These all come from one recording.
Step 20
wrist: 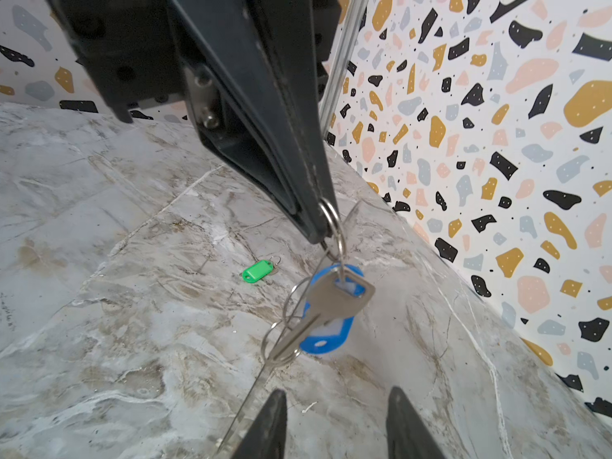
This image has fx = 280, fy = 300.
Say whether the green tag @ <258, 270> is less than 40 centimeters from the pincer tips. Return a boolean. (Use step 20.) true
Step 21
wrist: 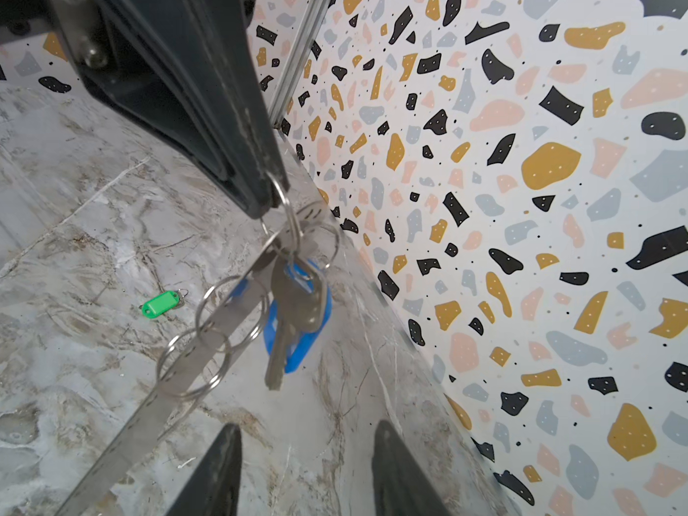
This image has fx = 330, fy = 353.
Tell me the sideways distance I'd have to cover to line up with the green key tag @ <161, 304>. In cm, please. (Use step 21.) left by 18.2 centimeters
